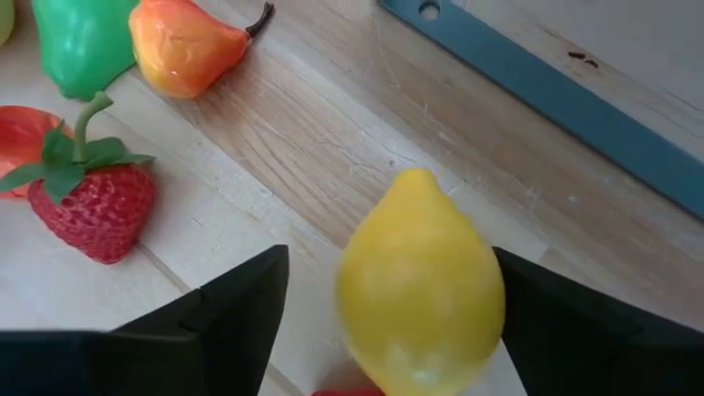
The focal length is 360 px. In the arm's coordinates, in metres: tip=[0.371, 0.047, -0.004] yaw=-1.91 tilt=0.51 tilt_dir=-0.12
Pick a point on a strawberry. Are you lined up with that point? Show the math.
Strawberry: pixel (91, 194)
Where the gripper would land: (386, 259)
Offset right in the image ≈ -0.085 m
Offset up in the image ≈ 0.018 m
Image right, in the arm's axes = (cos(yaw), sin(yaw)) = (cos(-1.91), sin(-1.91)) = (-0.333, -0.943)
Image up, in the arm's axes = (-sin(yaw), cos(yaw)) = (0.943, -0.333)
Move = offset right · image right + offset up · image up = -0.085 · (-0.333, -0.943) + 0.018 · (0.943, -0.333) = (0.045, 0.074) m
Goal = tip + move = (0.371, 0.047) + (0.045, 0.074) = (0.416, 0.121) m
Length of the move = √(0.045² + 0.074²) = 0.087 m
Lined up (within 0.02 m)? 0.087 ≥ 0.02, so no
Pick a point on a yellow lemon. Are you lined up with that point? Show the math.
Yellow lemon: pixel (419, 276)
Where the gripper would land: (386, 259)
Offset right in the image ≈ 0.007 m
Offset up in the image ≈ -0.003 m
Image right, in the arm's axes = (cos(yaw), sin(yaw)) = (cos(-1.91), sin(-1.91)) = (-0.333, -0.943)
Image up, in the arm's axes = (-sin(yaw), cos(yaw)) = (0.943, -0.333)
Move = offset right · image right + offset up · image up = 0.007 · (-0.333, -0.943) + (-0.003) · (0.943, -0.333) = (-0.005, -0.006) m
Goal = tip + move = (0.371, 0.047) + (-0.005, -0.006) = (0.366, 0.041) m
Length of the move = √((-0.005)² + (-0.006)²) = 0.008 m
Lined up (within 0.02 m)? 0.008 < 0.02, so yes
